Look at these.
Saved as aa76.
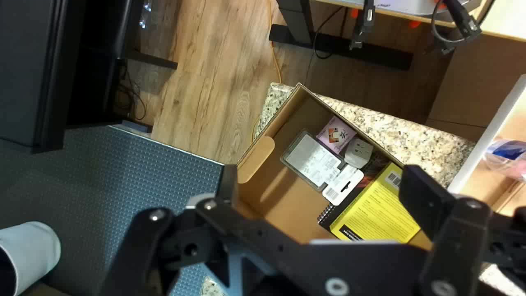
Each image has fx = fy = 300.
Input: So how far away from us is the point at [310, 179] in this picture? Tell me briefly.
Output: 710 mm or so.
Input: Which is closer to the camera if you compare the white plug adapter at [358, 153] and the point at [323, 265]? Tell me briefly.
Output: Looks like the point at [323, 265].
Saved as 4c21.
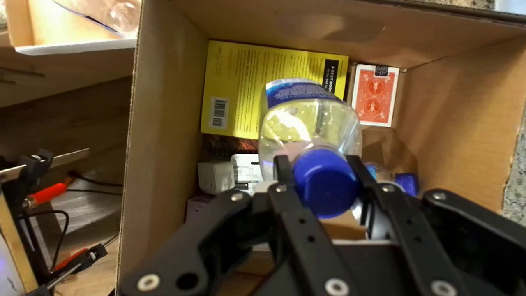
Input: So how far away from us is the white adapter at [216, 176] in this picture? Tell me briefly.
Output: The white adapter at [216, 176] sits about 453 mm away.
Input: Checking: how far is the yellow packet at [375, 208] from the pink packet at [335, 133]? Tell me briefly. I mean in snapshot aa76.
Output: 193 mm or so.
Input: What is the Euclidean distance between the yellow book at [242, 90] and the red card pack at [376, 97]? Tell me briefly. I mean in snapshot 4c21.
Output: 210 mm
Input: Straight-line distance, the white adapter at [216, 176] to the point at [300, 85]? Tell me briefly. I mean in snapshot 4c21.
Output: I'd say 272 mm.
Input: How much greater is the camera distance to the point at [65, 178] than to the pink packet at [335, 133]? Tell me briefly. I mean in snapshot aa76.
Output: Close to 1112 mm.
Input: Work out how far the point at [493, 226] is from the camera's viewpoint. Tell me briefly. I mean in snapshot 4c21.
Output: Close to 102 mm.
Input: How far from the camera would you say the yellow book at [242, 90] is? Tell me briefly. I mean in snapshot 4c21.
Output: It's roughly 453 mm from the lens.
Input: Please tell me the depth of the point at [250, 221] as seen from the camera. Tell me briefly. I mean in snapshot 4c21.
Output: Depth: 117 mm.
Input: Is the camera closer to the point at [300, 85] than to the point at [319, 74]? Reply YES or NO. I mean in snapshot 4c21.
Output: YES
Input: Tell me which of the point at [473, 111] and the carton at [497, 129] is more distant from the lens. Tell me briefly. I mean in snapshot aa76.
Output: The point at [473, 111] is farther.
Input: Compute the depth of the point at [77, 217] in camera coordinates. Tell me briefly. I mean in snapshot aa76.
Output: About 1779 mm.
